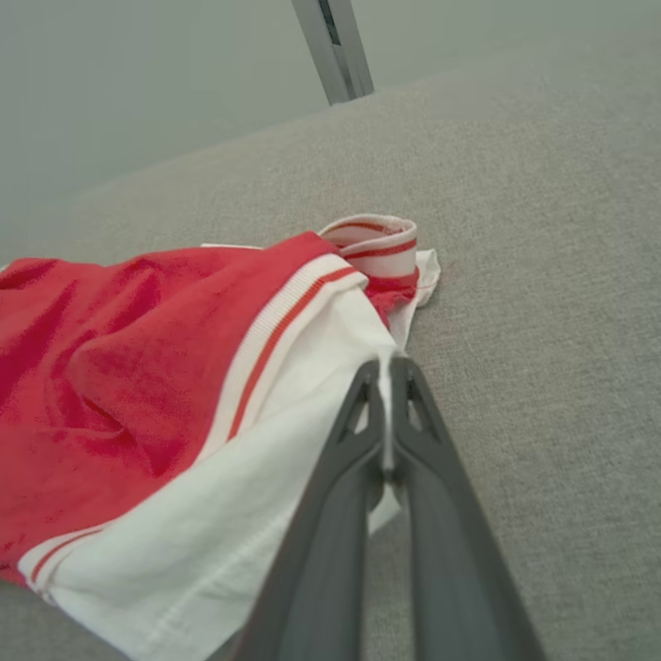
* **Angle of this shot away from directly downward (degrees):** 45
